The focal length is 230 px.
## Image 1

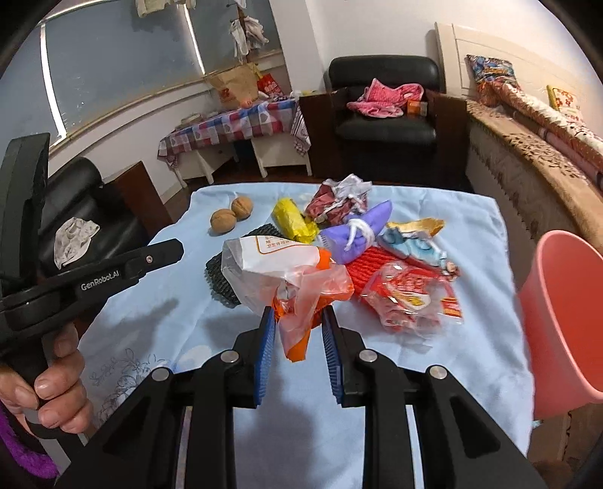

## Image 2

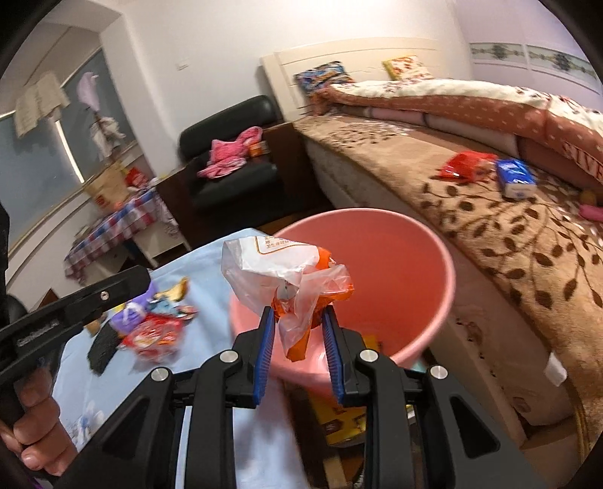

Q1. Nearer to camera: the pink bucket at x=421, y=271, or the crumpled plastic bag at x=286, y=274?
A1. The crumpled plastic bag.

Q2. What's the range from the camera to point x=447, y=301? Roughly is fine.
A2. 0.15m.

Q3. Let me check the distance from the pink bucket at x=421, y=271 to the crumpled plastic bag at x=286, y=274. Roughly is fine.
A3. 0.19m.

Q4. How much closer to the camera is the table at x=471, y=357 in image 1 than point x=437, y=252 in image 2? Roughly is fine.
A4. 0.06m.

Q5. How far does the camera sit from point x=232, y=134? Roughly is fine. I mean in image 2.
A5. 1.52m.

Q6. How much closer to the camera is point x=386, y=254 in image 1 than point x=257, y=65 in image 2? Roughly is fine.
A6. 1.19m.

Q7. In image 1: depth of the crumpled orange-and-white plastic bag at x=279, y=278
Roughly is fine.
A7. 0.12m.

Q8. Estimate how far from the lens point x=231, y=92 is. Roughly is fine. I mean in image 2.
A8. 1.51m.

